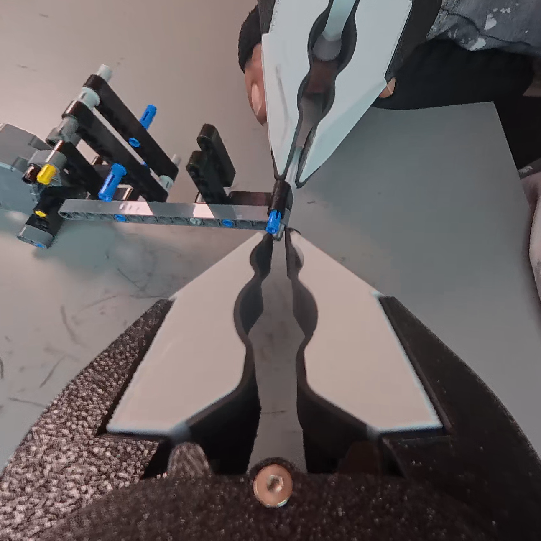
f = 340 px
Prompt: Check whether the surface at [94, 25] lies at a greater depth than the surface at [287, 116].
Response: Yes

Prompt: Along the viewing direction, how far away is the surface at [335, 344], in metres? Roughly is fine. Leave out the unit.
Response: 0.08

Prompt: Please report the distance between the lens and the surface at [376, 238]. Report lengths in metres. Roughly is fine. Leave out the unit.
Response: 0.21

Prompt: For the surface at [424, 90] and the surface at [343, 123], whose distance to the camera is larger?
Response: surface at [424, 90]

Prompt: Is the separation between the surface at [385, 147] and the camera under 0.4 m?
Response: Yes

